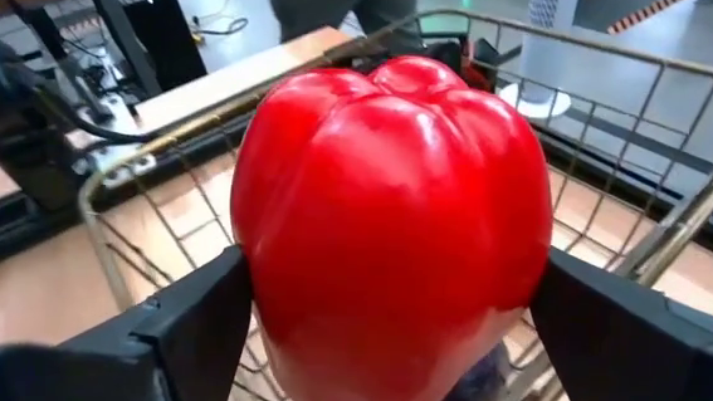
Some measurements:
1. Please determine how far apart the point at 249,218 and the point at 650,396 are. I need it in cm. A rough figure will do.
8 cm.
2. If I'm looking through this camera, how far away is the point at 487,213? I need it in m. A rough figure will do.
0.08 m.
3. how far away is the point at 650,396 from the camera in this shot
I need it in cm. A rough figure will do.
7 cm.
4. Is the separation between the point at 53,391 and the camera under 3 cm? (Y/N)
N.
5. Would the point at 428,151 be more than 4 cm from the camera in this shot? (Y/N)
Y.
